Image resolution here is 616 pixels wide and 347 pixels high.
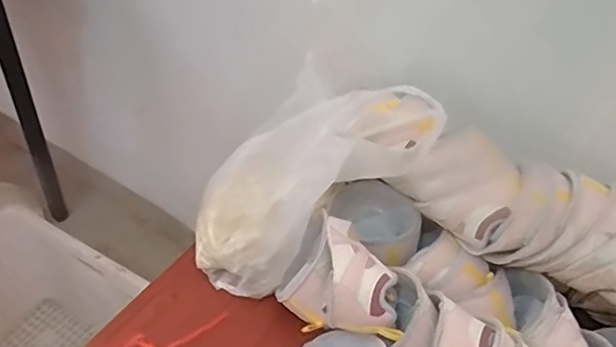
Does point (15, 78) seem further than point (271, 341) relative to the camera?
Yes

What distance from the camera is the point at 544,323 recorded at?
51.2 centimetres

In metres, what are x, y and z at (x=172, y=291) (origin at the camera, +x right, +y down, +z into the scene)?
(-0.158, 0.138, 0.605)

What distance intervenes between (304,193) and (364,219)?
0.139 metres

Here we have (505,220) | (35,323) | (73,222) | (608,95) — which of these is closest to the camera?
(505,220)

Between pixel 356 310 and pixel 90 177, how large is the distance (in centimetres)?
107.5

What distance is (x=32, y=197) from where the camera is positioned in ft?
4.416

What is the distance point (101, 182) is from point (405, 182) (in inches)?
40.07

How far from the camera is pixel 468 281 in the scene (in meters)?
0.558

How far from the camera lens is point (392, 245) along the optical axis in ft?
1.958

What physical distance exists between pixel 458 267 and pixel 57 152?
1127 millimetres

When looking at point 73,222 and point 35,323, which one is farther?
point 73,222

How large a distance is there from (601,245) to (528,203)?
76 mm

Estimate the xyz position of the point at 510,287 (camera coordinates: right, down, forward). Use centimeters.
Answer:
(23.4, 13.2, 60.0)

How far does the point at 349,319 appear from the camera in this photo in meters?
0.502

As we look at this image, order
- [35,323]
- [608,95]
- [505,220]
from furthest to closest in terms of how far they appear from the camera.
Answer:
[35,323] → [608,95] → [505,220]

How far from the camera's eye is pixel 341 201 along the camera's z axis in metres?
0.669

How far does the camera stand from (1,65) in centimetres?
105.1

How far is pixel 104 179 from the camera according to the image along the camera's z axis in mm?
1360

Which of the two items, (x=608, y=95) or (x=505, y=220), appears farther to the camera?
(x=608, y=95)

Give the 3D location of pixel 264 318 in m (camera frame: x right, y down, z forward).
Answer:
(-0.050, 0.164, 0.589)

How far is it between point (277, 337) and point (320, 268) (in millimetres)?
106

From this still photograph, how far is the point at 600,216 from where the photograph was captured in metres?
0.516
